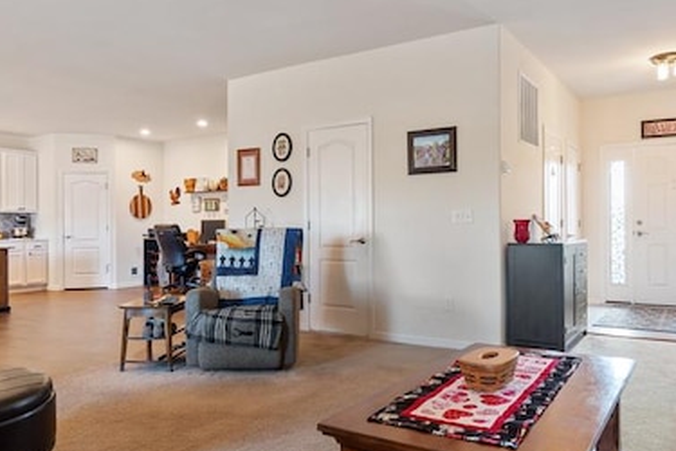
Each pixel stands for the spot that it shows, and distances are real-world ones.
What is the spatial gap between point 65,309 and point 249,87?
12.5ft

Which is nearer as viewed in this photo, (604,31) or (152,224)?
(604,31)

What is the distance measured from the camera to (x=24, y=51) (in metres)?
5.17

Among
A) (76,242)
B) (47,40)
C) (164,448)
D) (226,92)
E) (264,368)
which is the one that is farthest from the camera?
(76,242)

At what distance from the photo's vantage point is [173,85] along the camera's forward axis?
20.8 ft

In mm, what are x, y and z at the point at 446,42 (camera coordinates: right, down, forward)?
(920, -1527, 4576)

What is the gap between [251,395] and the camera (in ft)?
10.6

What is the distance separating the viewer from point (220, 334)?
3.74 m

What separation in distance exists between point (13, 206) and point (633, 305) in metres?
9.51

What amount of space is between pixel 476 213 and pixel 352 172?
1293mm

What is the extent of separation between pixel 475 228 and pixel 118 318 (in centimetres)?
422

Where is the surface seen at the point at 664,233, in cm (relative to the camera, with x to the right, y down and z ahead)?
(401, 11, 637)

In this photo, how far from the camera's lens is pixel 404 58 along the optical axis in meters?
4.81

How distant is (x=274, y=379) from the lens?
141 inches

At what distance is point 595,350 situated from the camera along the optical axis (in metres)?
4.23

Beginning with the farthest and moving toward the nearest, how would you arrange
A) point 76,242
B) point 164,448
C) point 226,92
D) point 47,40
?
point 76,242
point 226,92
point 47,40
point 164,448

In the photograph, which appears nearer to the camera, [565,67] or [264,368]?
[264,368]

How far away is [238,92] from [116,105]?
234cm

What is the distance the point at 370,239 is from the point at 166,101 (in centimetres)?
371

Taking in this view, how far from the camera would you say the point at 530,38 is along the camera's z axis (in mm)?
4632

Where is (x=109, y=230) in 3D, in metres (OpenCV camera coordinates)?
(-3.93, 0.11, 9.61)

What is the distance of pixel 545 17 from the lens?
414 cm

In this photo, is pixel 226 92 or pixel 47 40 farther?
pixel 226 92
